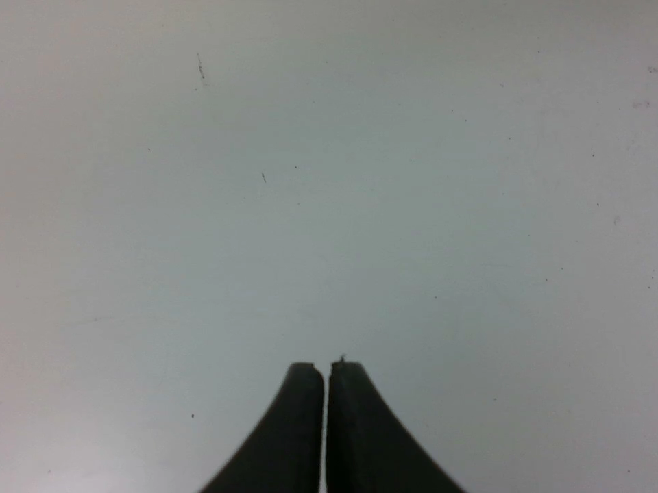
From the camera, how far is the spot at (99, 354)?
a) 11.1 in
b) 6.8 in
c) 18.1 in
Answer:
a)
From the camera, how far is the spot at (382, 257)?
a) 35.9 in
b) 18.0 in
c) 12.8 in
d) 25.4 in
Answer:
c)
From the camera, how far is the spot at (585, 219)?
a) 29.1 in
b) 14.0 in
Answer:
b)
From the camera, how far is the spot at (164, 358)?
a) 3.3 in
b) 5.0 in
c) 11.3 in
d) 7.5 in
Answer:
c)
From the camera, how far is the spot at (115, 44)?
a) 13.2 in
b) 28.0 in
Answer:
a)
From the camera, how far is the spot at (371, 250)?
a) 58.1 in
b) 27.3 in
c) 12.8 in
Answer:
c)
